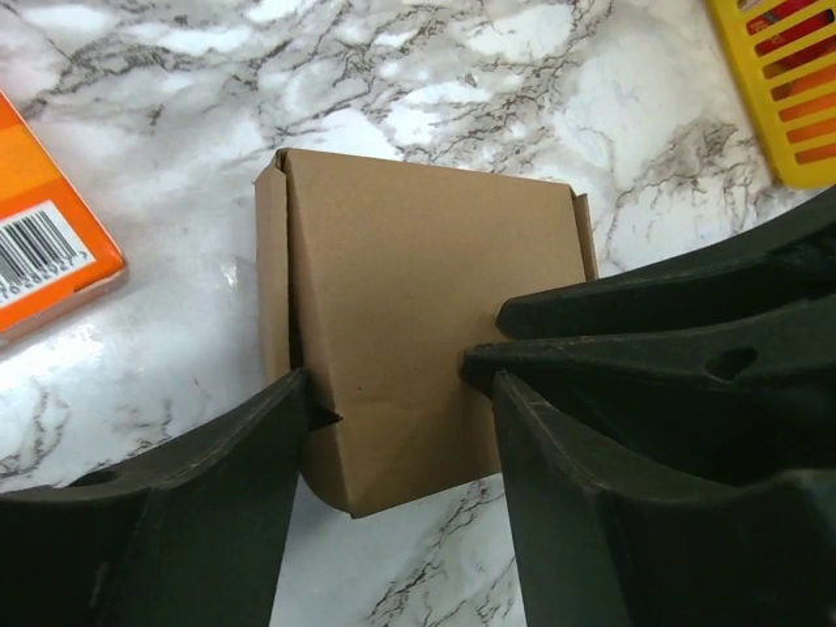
> Alignment check: must the orange printed razor box located at (x=62, y=260) move left or right in the picture to be in line with the fixed gripper?
right
> Pretend the robot grabs the orange printed razor box located at (x=62, y=260) and brings it to the partly brown cardboard box located at (x=401, y=257). Does the gripper carry it left or right in the frame?
right
> Would the fingertips stop short of being level with the partly brown cardboard box located at (x=401, y=257) if the gripper moved 8 cm the way it points? Reply YES or NO.
NO
